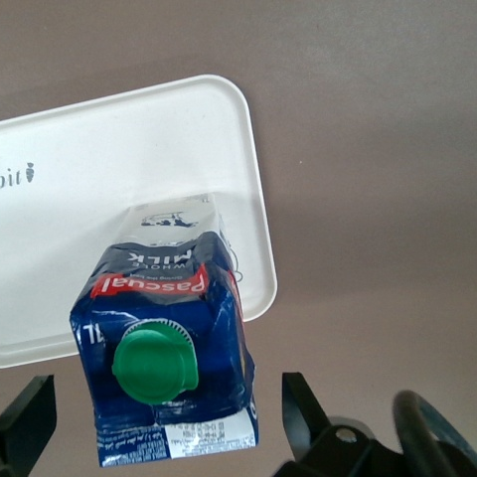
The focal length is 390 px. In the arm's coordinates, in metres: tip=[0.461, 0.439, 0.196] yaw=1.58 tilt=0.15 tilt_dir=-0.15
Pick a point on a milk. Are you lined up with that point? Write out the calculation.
Milk: at (162, 298)
Spot straight below the gripper: (168, 380)
Offset right in the image: about -0.003 m
Offset up in the image: about 0.036 m
Image right, in the arm's axes = (cos(yaw), sin(yaw)) = (cos(1.58), sin(1.58)) = (-0.009, 1.000)
Image up, in the arm's axes = (-sin(yaw), cos(yaw)) = (-1.000, -0.009)
Move = offset right * image right + offset up * image up = -0.003 * (-0.009, 1.000) + 0.036 * (-1.000, -0.009) = (-0.036, -0.003) m
Target = tip + move = (0.461, 0.439) + (-0.036, -0.003) = (0.425, 0.436) m
Length of the move = sqrt((-0.036)^2 + (-0.003)^2) = 0.036 m
Lined up (within 0.02 m)? 0.036 >= 0.02, so no
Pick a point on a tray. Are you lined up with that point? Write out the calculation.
Tray: at (73, 229)
Spot straight below the gripper: (168, 380)
Offset right in the image: about -0.099 m
Offset up in the image: about 0.023 m
Image right, in the arm's axes = (cos(yaw), sin(yaw)) = (cos(1.58), sin(1.58)) = (-0.009, 1.000)
Image up, in the arm's axes = (-sin(yaw), cos(yaw)) = (-1.000, -0.009)
Move = offset right * image right + offset up * image up = -0.099 * (-0.009, 1.000) + 0.023 * (-1.000, -0.009) = (-0.022, -0.099) m
Target = tip + move = (0.461, 0.439) + (-0.022, -0.099) = (0.439, 0.340) m
Length of the move = sqrt((-0.022)^2 + (-0.099)^2) = 0.101 m
Lined up (within 0.02 m)? 0.101 >= 0.02, so no
